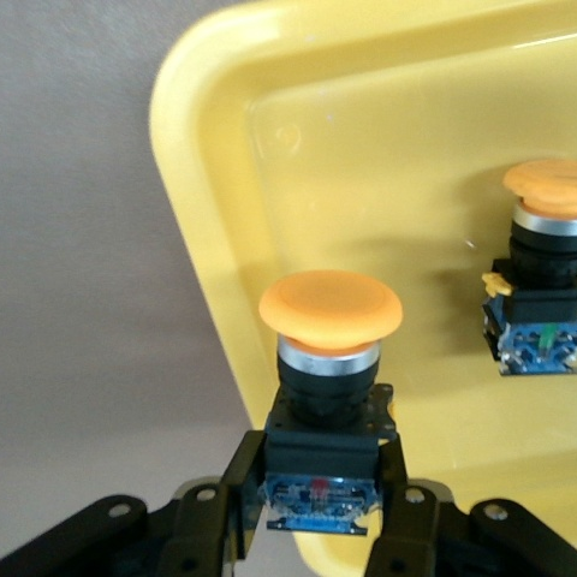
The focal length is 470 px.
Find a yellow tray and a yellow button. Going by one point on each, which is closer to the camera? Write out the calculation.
Yellow tray: pixel (333, 132), depth ≈ 17.1 cm
Yellow button: pixel (333, 313), depth ≈ 12.3 cm
Comparison: 12.3 < 17.1
Answer: yellow button
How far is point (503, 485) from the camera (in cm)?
25.2
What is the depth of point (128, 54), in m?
0.159
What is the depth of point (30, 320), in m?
0.202
